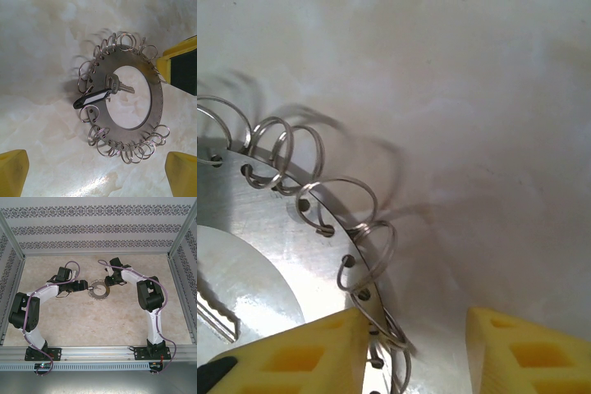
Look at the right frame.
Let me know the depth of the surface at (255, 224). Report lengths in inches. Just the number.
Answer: 4
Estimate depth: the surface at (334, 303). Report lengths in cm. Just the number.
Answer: 11
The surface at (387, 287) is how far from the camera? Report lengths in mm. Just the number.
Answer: 104
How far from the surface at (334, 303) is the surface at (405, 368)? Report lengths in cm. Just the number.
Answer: 3
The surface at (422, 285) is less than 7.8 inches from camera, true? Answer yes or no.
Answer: Yes.
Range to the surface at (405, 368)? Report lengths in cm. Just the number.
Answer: 10
